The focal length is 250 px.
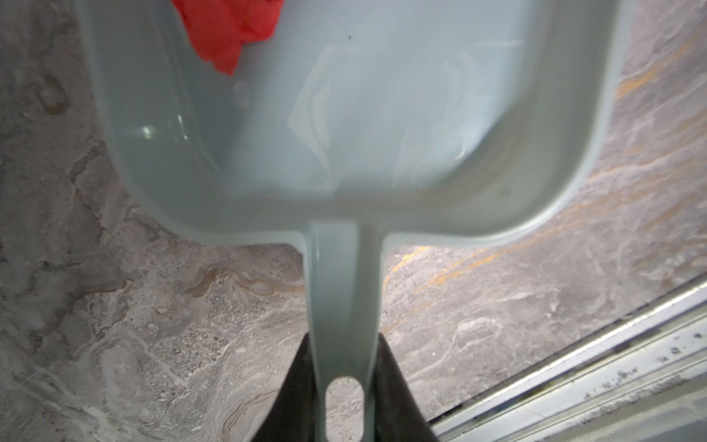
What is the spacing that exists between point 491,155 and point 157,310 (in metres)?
0.180

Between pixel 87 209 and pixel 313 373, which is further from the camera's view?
pixel 87 209

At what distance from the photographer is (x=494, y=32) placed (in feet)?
0.242

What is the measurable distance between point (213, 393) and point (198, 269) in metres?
0.104

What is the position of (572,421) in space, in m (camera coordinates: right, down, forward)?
(0.138, 0.123, 0.152)

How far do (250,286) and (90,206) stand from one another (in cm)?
7.9

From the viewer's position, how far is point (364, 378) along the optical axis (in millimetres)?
75

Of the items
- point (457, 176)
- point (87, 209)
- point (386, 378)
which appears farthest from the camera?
point (87, 209)

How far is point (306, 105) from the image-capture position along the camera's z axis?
85mm

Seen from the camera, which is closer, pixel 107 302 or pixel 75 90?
pixel 75 90

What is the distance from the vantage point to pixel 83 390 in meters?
0.182

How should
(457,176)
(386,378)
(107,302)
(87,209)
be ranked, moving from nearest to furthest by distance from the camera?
(386,378), (457,176), (87,209), (107,302)

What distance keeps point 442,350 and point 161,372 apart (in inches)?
7.14

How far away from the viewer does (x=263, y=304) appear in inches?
5.16

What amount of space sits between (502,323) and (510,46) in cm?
11.6

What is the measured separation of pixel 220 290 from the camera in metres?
0.129

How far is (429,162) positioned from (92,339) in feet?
0.721

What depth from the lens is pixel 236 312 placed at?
13.5cm

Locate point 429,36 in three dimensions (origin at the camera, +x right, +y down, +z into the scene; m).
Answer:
(0.025, -0.049, 0.075)

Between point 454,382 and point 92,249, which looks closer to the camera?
point 92,249

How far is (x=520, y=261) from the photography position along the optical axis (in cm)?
10.9

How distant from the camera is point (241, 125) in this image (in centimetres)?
8.7

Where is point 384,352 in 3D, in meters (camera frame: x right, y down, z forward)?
(0.011, 0.040, 0.073)
